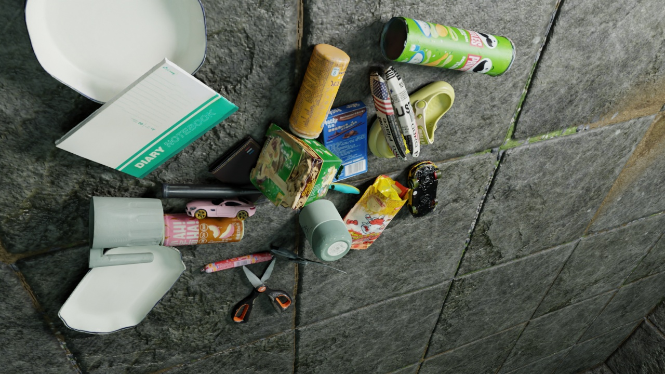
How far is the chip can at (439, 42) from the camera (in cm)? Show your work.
Edge pixels: (380, 36), (515, 56)
Actual size across the view ≈ 22.8 cm
Size in pixels = √((515 - 380)² + (56 - 36)²) = 136 px
Focal length ≈ 480 px
Depth = focal length × actual size / size in pixels = 480 × 22.8 / 136 = 80.5 cm
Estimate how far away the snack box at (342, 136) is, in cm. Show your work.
Edge pixels: (343, 105), (344, 179)
Actual size across the view ≈ 13.7 cm
Size in pixels = √((344 - 343)² + (179 - 105)²) = 74 px
Depth = focal length × actual size / size in pixels = 480 × 13.7 / 74 = 88.9 cm
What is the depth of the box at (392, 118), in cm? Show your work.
Edge pixels: (382, 70), (405, 159)
Actual size across the view ≈ 15.8 cm
Size in pixels = √((405 - 382)² + (159 - 70)²) = 92 px
Depth = focal length × actual size / size in pixels = 480 × 15.8 / 92 = 82.4 cm
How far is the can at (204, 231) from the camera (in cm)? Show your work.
Edge pixels: (164, 229), (244, 229)
Actual size across the view ≈ 14.5 cm
Size in pixels = 244 - 164 = 80 px
Depth = focal length × actual size / size in pixels = 480 × 14.5 / 80 = 87.0 cm
